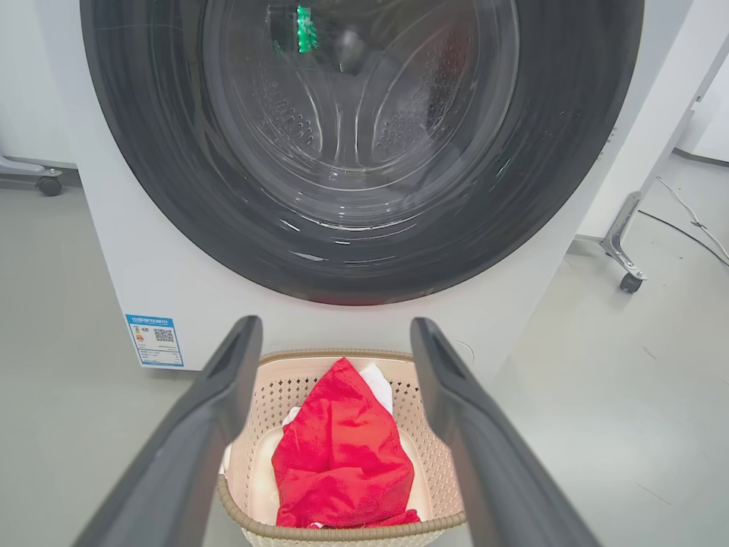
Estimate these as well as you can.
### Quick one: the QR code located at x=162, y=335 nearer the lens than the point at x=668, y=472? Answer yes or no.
yes

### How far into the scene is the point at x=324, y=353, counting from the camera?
0.472 metres

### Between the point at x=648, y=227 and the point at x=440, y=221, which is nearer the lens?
the point at x=440, y=221

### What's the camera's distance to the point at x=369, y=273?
0.417 metres

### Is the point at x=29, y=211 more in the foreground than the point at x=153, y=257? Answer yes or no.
no

